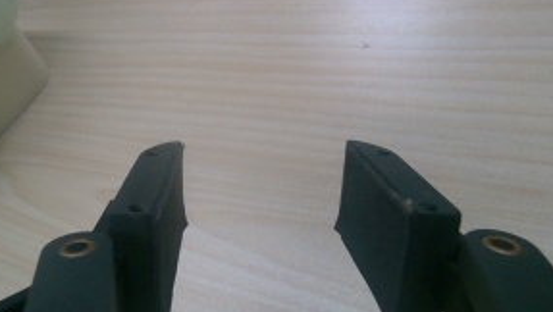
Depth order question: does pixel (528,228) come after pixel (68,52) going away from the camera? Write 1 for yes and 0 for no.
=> 0
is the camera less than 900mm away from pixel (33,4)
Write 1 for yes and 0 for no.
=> 1
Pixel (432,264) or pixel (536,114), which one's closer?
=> pixel (432,264)
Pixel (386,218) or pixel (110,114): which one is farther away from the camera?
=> pixel (110,114)
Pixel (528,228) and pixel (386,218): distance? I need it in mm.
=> 111mm
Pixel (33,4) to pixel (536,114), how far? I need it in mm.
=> 380mm
